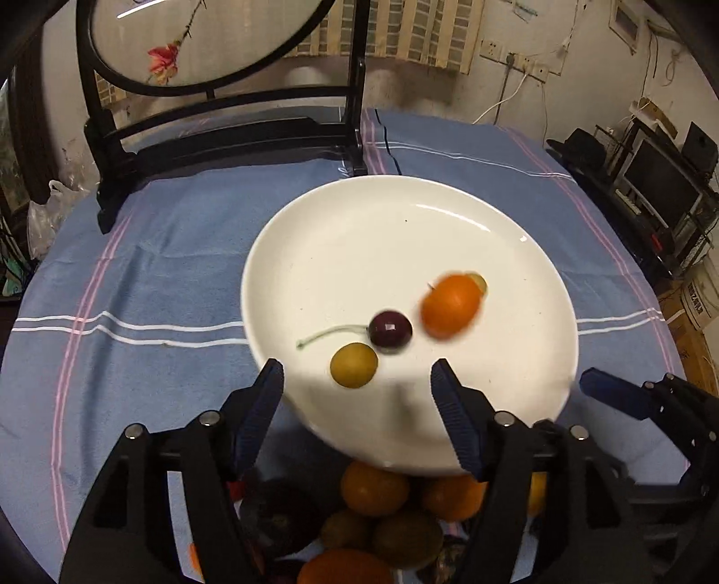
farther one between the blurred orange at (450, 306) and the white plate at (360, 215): The white plate
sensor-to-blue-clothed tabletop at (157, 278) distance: 20 cm
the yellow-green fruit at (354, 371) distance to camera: 15 cm
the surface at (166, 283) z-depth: 20 cm
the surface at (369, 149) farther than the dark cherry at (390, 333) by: 20 cm
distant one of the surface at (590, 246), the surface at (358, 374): The surface at (590, 246)
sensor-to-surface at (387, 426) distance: 14 cm
